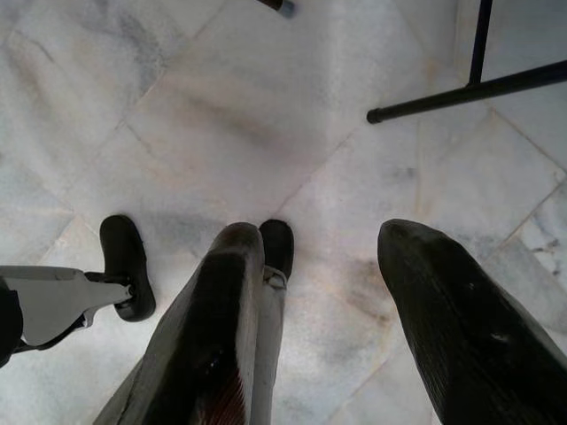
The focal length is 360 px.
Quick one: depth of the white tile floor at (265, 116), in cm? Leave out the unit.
63.5

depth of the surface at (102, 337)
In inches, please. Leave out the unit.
26.2

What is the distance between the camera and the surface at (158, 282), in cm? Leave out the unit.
65.7

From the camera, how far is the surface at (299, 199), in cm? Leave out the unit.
63.6

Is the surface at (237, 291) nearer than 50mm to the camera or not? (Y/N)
N.

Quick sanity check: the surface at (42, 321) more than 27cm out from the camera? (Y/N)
Y.

